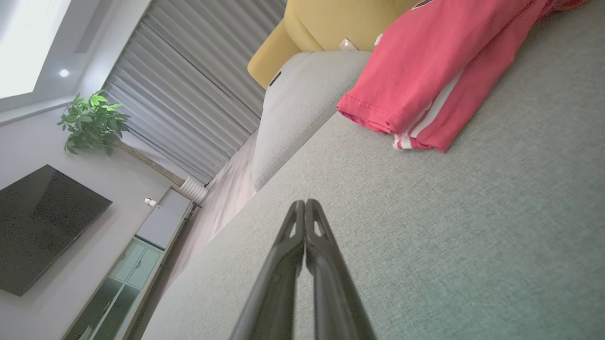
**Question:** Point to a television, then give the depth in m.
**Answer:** (42, 227), 1.92 m

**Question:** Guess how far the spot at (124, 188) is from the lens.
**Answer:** 2.96 m

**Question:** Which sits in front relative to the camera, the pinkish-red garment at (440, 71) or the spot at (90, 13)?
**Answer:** the pinkish-red garment at (440, 71)

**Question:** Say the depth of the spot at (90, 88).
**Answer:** 3.37 m

